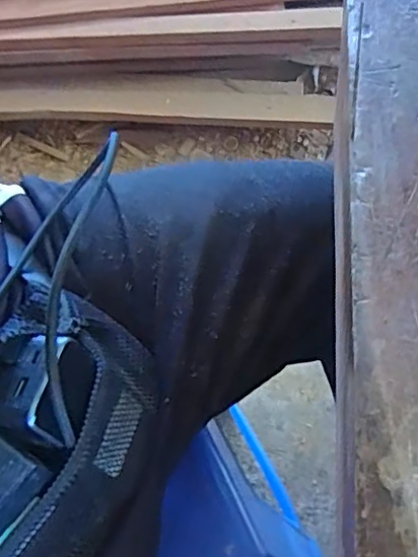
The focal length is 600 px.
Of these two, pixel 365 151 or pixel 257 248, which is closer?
pixel 365 151

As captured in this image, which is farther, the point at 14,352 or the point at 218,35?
the point at 218,35

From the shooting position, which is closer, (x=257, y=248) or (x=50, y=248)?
(x=50, y=248)

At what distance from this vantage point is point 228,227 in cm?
49.9

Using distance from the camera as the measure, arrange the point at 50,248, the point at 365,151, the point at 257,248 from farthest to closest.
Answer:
the point at 257,248
the point at 50,248
the point at 365,151

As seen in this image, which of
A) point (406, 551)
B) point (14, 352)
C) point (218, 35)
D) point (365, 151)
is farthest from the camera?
point (218, 35)

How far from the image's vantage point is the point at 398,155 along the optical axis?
325 millimetres

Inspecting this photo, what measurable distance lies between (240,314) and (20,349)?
0.184 m

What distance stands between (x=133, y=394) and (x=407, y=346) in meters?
0.210

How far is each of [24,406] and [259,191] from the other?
26.9 cm

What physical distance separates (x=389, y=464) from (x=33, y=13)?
4.265 ft

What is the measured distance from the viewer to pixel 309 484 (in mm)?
937

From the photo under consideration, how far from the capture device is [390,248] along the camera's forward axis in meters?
0.304

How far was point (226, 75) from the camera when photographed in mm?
1274

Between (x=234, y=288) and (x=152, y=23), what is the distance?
952 millimetres

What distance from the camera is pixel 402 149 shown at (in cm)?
32.6

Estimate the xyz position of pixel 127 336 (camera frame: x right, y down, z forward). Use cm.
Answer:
(-5.5, 3.9, 44.5)

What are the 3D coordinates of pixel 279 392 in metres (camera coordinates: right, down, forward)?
(0.122, 0.184, 1.007)

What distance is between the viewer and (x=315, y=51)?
1.232 metres

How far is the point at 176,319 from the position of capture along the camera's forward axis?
47.1 cm

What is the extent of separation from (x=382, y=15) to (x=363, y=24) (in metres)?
0.016

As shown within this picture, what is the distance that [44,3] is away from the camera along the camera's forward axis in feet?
4.225

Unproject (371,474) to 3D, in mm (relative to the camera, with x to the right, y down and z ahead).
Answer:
(74, 86, 268)
